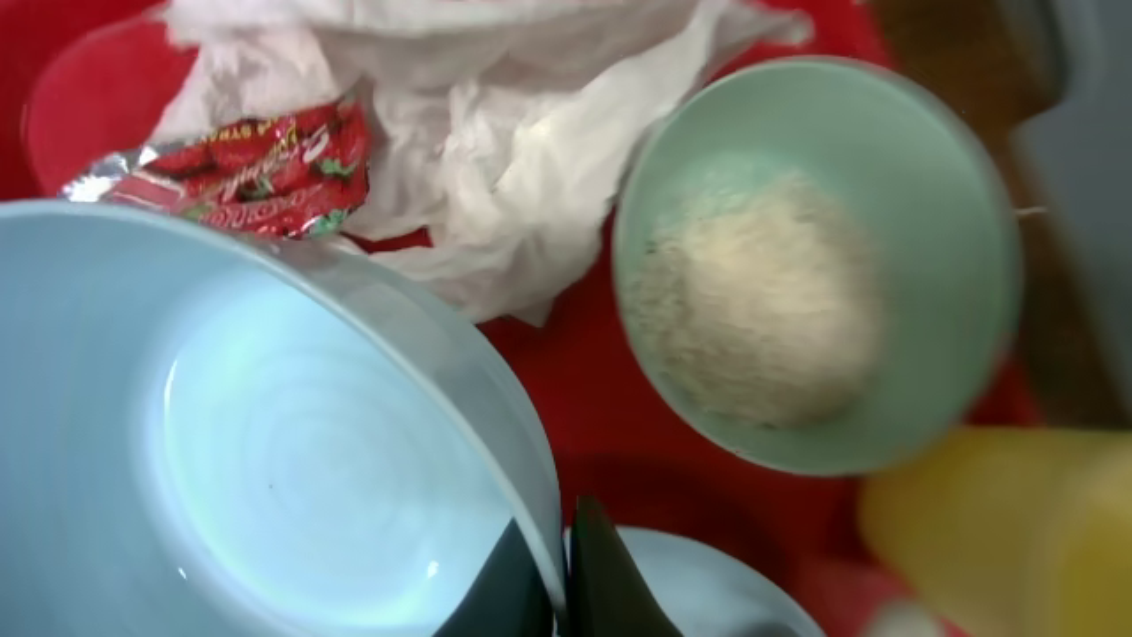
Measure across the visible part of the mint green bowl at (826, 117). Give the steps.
True size ≈ 12.3 cm
Edges: (817, 59), (817, 473)
Apparent size = 473 - 59 = 414 px
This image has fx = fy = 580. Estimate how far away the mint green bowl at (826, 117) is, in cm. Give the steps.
Depth = focal length · true size / apparent size = 580 · 12.3 / 414 = 17.2 cm
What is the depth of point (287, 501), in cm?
12.4
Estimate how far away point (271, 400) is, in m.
0.120
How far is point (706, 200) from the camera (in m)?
0.204
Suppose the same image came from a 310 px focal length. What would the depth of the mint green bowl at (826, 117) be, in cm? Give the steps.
Depth = focal length · true size / apparent size = 310 · 12.3 / 414 = 9.2 cm
